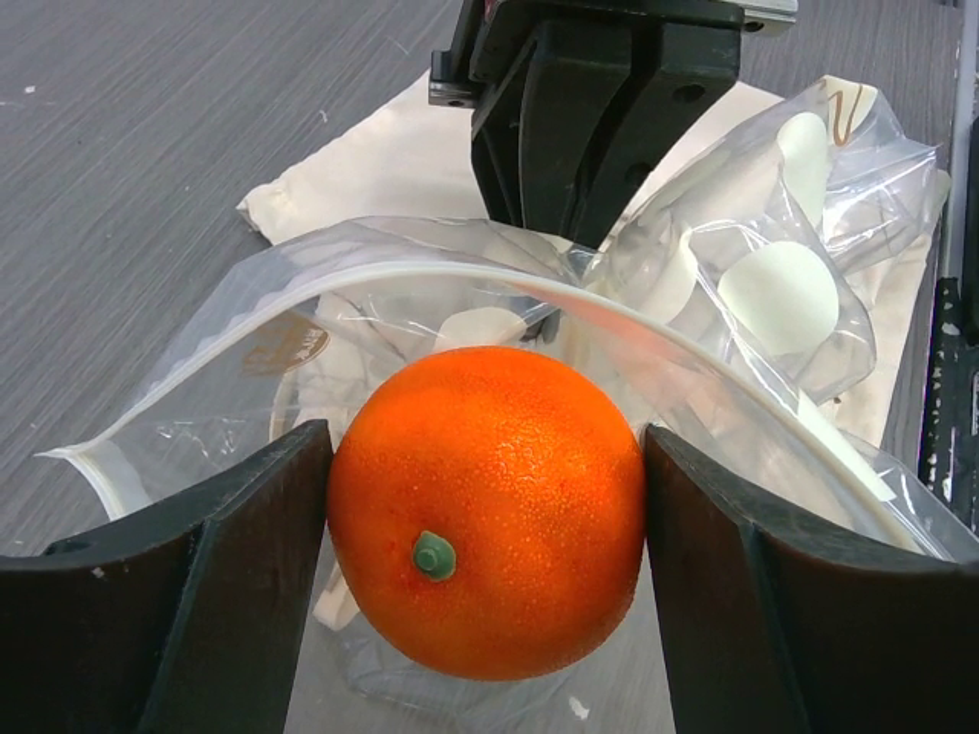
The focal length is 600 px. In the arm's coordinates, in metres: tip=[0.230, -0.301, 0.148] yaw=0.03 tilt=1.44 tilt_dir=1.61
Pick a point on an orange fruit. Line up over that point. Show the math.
Orange fruit: pixel (487, 488)
Spot straight below the gripper: (481, 438)
Offset right in the picture ≈ 0.001 m
Offset up in the picture ≈ -0.024 m
Picture right, in the arm's axes = (cos(yaw), sin(yaw)) = (cos(0.03), sin(0.03)) = (1.000, 0.030)
Picture up, in the arm's axes = (-sin(yaw), cos(yaw)) = (-0.030, 1.000)
Move = offset right × picture right + offset up × picture up = 0.001 × (1.000, 0.030) + (-0.024) × (-0.030, 1.000) = (0.002, -0.024) m
Goal = tip + move = (0.230, -0.301) + (0.002, -0.024) = (0.232, -0.325) m
Length of the move = √(0.002² + (-0.024)²) = 0.024 m
Lined up to begin with (within 0.02 m)? 0.024 ≥ 0.02, so no
